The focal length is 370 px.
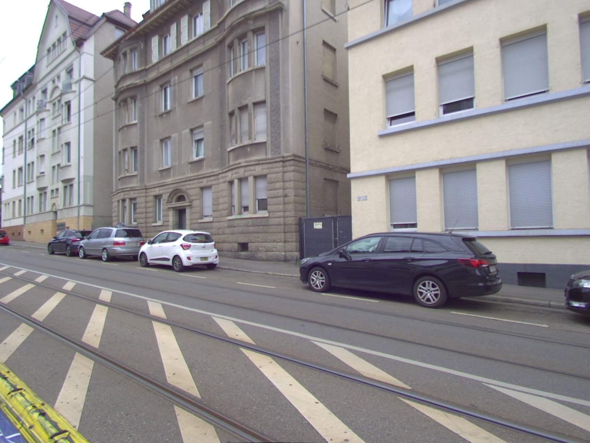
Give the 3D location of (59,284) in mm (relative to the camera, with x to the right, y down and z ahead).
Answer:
(-5976, 1560, 9017)

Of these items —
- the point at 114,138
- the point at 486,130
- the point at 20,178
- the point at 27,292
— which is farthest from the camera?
the point at 20,178

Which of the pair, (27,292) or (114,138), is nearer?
(27,292)

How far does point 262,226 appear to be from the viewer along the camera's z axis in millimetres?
15668

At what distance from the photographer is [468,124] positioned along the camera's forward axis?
10715 mm

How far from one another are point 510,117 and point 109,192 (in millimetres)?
27945

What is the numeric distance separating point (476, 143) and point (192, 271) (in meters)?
9.60

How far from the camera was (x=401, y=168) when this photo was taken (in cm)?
1200

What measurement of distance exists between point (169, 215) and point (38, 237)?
2079 cm

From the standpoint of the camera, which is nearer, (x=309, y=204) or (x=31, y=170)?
(x=309, y=204)

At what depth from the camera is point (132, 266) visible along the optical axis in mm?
13743

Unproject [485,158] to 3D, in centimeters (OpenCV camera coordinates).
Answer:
(523, -168, 1043)

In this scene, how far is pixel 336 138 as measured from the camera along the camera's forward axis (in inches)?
714

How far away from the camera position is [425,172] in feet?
37.3

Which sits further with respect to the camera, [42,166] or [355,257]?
[42,166]

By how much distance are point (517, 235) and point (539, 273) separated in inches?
41.4

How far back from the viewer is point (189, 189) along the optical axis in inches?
765

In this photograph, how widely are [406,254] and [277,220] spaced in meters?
8.38

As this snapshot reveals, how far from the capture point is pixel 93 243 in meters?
17.0

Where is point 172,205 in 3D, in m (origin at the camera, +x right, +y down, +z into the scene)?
(-6.96, -0.86, 20.43)

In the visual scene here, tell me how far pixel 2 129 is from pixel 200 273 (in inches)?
1778

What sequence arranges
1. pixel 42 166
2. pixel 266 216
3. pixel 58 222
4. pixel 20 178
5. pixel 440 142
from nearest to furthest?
pixel 440 142
pixel 266 216
pixel 58 222
pixel 42 166
pixel 20 178

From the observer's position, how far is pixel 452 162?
11.2 metres
